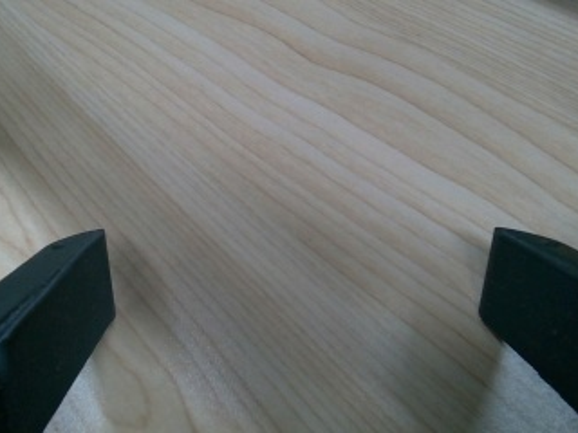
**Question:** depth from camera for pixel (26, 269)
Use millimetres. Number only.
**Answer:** 65

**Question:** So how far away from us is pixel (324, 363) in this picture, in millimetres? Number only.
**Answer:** 97

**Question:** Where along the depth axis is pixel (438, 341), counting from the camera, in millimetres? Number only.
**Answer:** 102

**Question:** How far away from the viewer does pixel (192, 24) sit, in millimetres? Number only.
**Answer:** 151

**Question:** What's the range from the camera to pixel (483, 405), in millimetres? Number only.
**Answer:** 96

